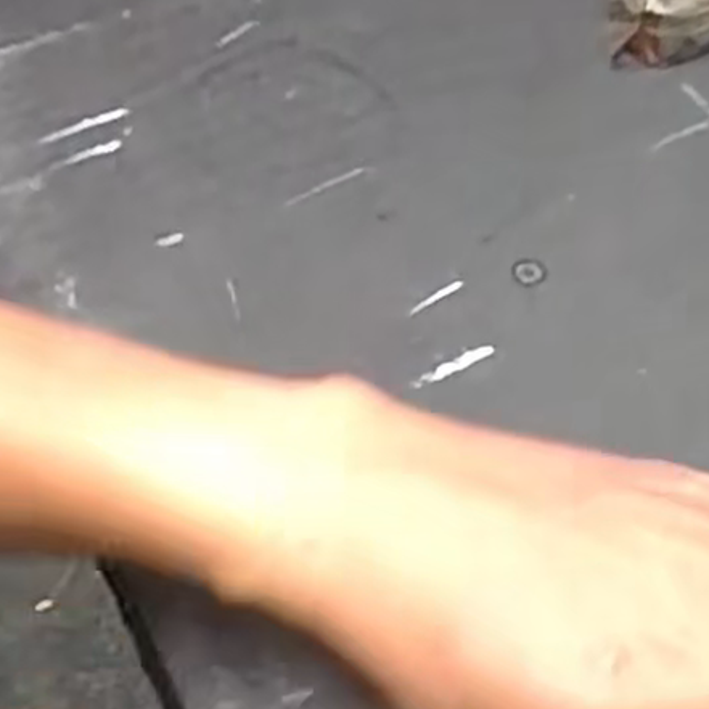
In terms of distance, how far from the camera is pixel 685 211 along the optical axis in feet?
1.330

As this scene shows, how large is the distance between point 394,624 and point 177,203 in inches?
9.87

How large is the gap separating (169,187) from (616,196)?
6.50 inches

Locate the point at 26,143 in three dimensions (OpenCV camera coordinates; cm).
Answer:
(-12.3, -7.9, 47.2)

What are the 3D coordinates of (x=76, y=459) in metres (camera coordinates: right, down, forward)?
(-0.058, 0.023, 0.253)

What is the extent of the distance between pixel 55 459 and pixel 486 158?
23.2 cm

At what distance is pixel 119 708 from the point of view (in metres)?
1.249

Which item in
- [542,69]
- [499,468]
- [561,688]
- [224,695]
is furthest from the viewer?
[542,69]

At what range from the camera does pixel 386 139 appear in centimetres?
44.7

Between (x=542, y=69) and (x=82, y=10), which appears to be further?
(x=82, y=10)

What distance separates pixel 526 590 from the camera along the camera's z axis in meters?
0.221

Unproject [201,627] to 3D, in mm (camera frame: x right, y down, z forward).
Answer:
(-42, 76, 319)

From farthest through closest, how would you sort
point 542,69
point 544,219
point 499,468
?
point 542,69 → point 544,219 → point 499,468

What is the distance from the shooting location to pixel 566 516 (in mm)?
230

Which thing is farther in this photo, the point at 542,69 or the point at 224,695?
the point at 542,69

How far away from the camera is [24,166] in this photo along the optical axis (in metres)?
0.463

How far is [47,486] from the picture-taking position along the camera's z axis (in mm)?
257

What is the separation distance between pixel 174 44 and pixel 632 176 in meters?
0.205

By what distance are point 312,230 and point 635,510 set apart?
0.711 feet

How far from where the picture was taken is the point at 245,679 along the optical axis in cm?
30.6

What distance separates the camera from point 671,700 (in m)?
0.209

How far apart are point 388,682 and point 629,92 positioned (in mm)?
297
